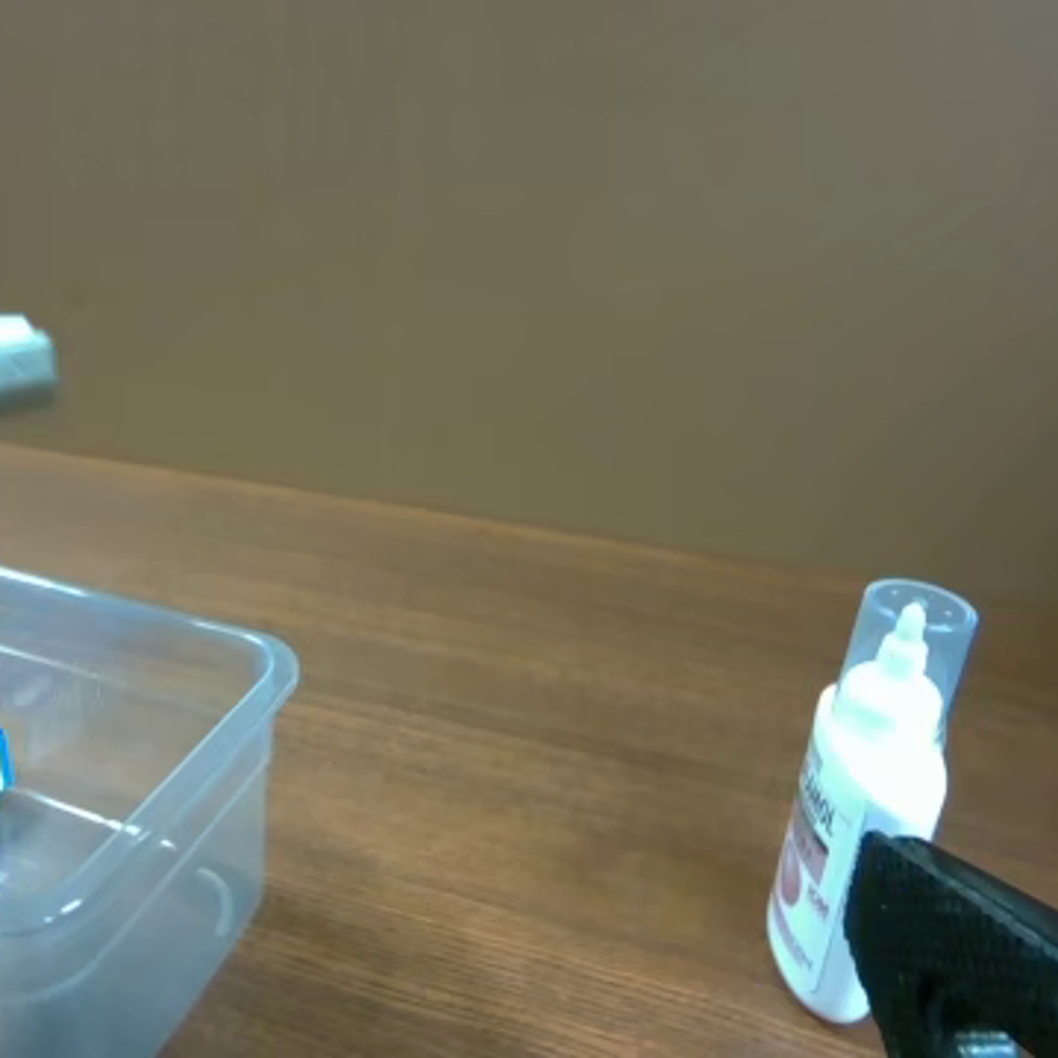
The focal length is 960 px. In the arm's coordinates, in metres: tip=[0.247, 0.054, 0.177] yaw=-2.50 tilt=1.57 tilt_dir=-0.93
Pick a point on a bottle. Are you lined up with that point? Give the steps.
Bottle: pixel (874, 780)
Spot straight below the gripper: below the picture
Gap right in the picture ≈ 0.133 m
Gap up in the picture ≈ 0.141 m
Picture right, in the arm's axes = (cos(yaw), sin(yaw)) = (cos(-2.50), sin(-2.50)) = (-0.801, -0.598)
Picture up, in the arm's axes = (-sin(yaw), cos(yaw)) = (0.598, -0.801)
Move = gap right × picture right + gap up × picture up = 0.133 × (-0.801, -0.598) + 0.141 × (0.598, -0.801) = (-0.022, -0.192) m
New position = tip + move = (0.247, 0.054) + (-0.022, -0.192) = (0.225, -0.138) m
Distance to move = √((-0.022)² + (-0.192)²) = 0.193 m
Lined up (within 0.02 m)? 0.193 ≥ 0.02, so no
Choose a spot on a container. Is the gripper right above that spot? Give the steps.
Container: pixel (104, 868)
Spot straight below the gripper: below the picture
Gap right in the picture ≈ -0.067 m
Gap up in the picture ≈ 0.094 m
Picture right, in the arm's axes = (cos(yaw), sin(yaw)) = (cos(-2.50), sin(-2.50)) = (-0.801, -0.598)
Picture up, in the arm's axes = (-sin(yaw), cos(yaw)) = (0.598, -0.801)
Move = gap right × picture right + gap up × picture up = -0.067 × (-0.801, -0.598) + 0.094 × (0.598, -0.801) = (0.110, -0.035) m
New position = tip + move = (0.247, 0.054) + (0.110, -0.035) = (0.357, 0.019) m
Distance to move = √(0.110² + (-0.035)²) = 0.115 m
Lined up (within 0.02 m)? 0.115 ≥ 0.02, so no
